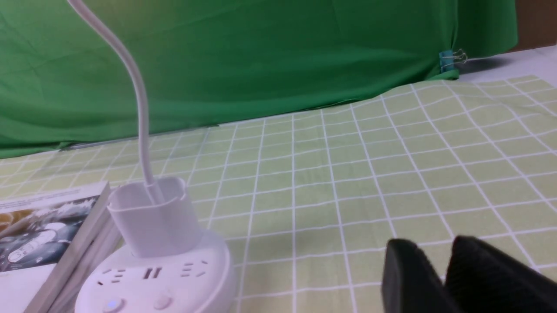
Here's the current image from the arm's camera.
Q: Camera-to-point (206,235) range?
A: ~12.6 inches.
Q: From the camera's viewpoint, is point (353,222) closer in than point (504,131)?
A: Yes.
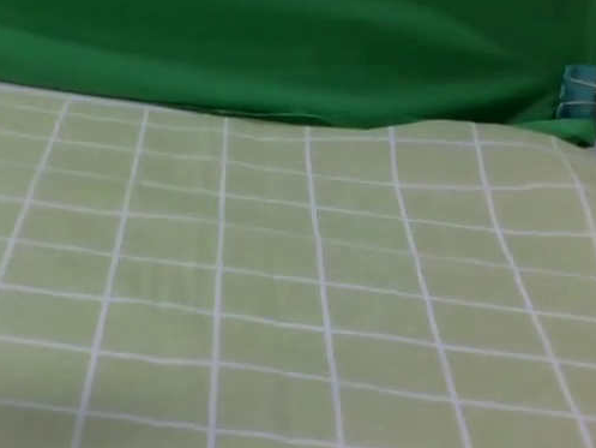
Q: Camera-to-point (489,290) range?
A: ~17.3 inches.
Q: From the camera's viewpoint, is point (483,72) closer in than point (395,332)?
A: No.
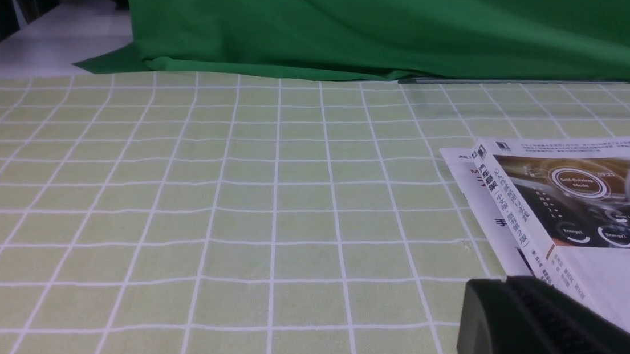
Q: Camera-to-point (352,82) range?
A: ~27.7 inches.
Q: From the camera's viewpoint, is point (607,40) closer in than point (143,126)?
A: No.
